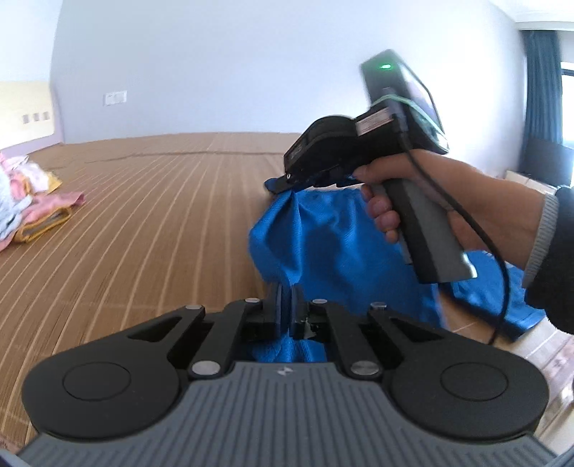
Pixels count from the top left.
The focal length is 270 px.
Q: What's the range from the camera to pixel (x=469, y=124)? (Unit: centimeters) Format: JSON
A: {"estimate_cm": 203.3}
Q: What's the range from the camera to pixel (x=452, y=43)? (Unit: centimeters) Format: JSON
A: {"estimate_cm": 163.4}
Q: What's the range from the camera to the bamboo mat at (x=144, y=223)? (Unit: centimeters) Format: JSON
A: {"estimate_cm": 32.9}
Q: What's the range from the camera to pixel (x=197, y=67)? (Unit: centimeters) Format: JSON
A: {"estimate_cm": 141.8}
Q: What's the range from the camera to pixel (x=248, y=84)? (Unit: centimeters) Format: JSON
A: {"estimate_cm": 154.0}
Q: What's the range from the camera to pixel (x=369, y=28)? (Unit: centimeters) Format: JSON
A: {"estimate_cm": 150.0}
